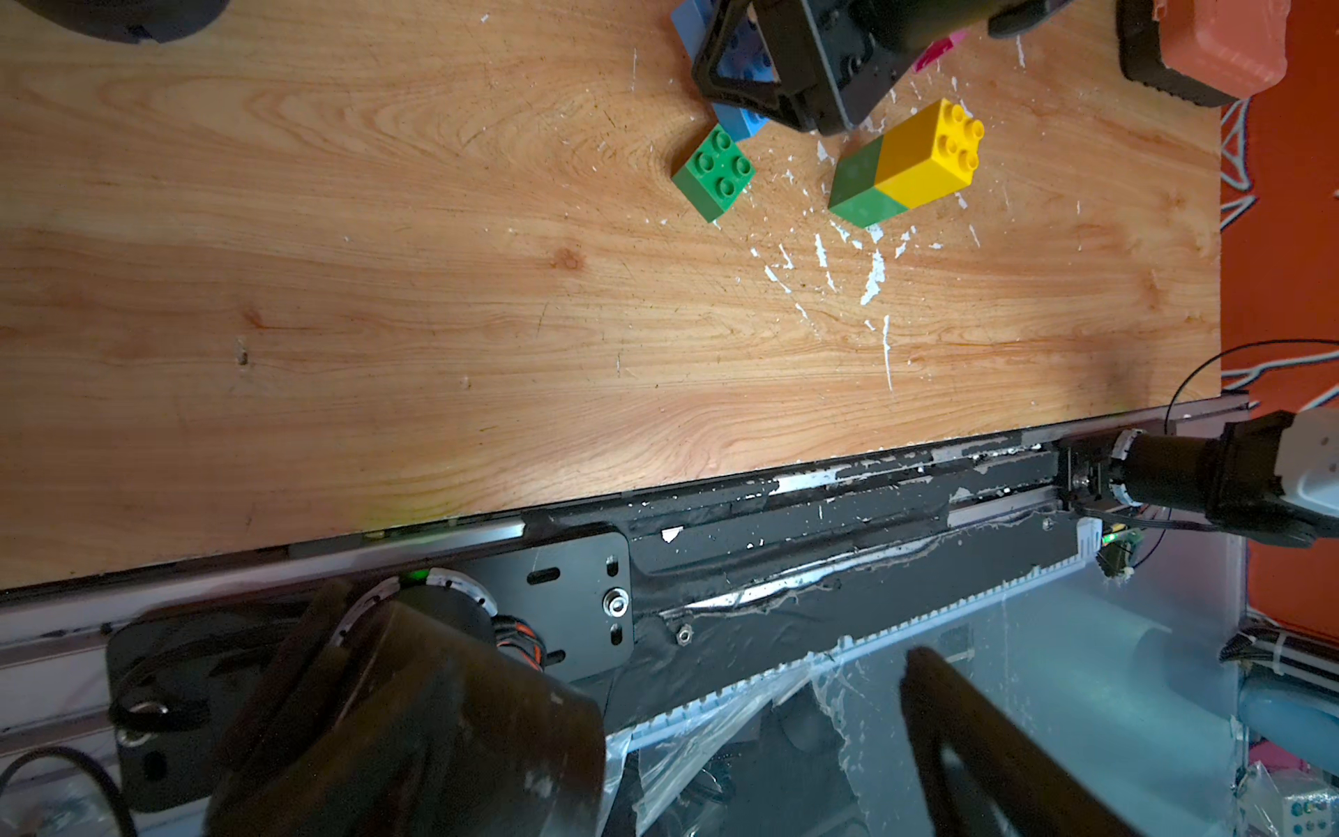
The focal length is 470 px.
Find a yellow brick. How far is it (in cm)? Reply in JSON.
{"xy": [927, 158], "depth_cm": 24.0}
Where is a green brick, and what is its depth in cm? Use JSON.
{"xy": [713, 178], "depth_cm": 25.0}
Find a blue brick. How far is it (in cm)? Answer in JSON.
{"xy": [736, 123], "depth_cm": 25.2}
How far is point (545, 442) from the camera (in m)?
0.234
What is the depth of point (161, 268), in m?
0.176
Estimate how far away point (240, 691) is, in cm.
18.7
